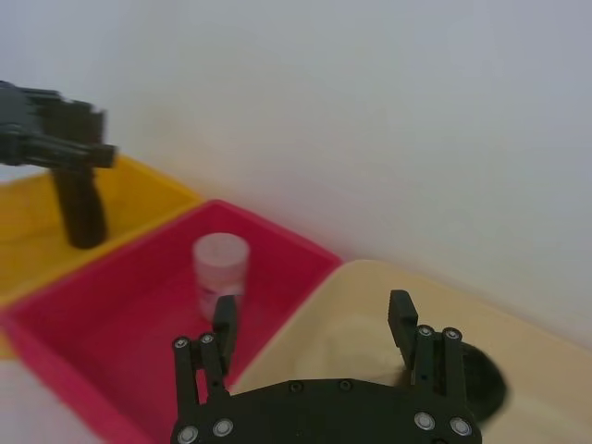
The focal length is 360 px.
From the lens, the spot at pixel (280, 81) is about 35.7 cm away.
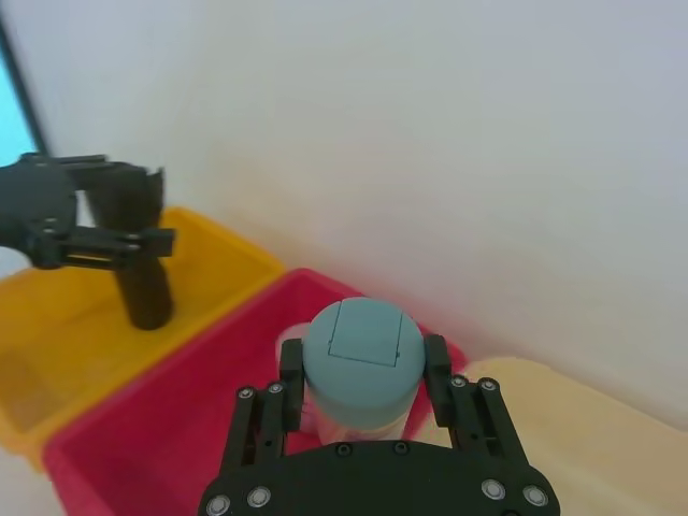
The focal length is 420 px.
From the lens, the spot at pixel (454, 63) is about 28.3 cm away.
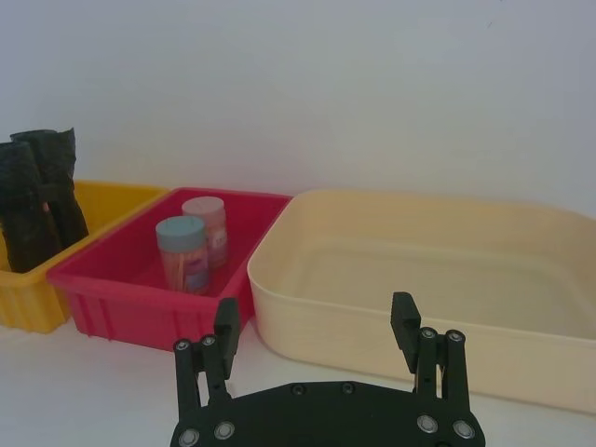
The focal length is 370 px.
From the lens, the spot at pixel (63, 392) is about 29.7 cm away.
